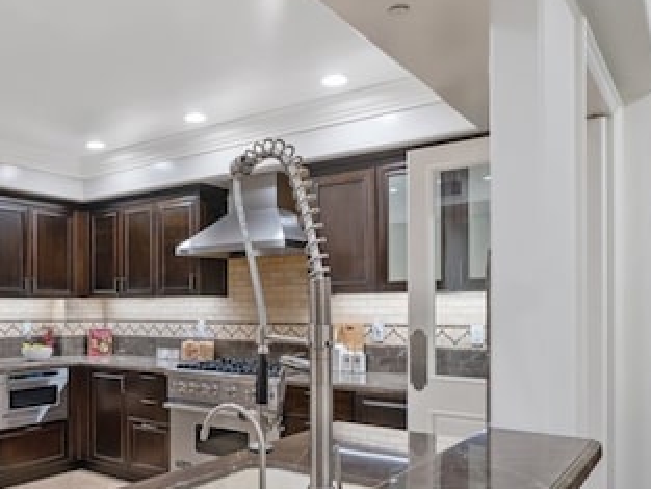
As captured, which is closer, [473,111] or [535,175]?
[535,175]

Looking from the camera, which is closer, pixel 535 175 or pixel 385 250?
pixel 535 175

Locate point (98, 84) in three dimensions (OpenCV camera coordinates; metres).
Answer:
(-1.35, -0.95, 3.63)

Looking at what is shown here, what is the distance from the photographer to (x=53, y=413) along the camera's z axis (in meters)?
4.62

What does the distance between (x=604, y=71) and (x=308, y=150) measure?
6.58 feet

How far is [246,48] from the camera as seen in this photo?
129 inches

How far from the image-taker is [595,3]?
6.66 ft

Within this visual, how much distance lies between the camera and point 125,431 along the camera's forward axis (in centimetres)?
457

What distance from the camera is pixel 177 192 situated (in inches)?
194

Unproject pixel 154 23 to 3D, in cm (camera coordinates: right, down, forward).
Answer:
(-80, -102, 292)

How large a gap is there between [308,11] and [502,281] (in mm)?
1746

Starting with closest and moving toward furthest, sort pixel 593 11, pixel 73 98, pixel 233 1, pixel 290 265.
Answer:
1. pixel 593 11
2. pixel 233 1
3. pixel 73 98
4. pixel 290 265

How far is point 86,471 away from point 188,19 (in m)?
3.69

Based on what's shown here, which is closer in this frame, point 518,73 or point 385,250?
point 518,73

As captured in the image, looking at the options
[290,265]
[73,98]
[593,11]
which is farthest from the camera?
[290,265]

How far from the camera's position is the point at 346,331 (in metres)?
4.44

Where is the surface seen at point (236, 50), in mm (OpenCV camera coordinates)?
(-480, -989, 3299)

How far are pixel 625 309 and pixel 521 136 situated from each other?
1.70 metres

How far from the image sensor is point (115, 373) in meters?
4.70

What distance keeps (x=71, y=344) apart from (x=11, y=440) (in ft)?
4.37

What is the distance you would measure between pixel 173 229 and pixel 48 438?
1951 mm

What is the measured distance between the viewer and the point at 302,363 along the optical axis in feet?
4.83

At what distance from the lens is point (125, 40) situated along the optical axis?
3.07 m
